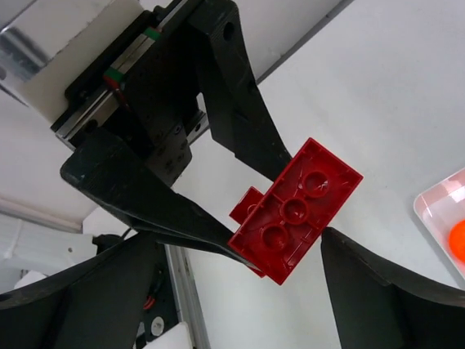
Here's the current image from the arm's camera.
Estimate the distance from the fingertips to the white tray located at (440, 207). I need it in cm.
30
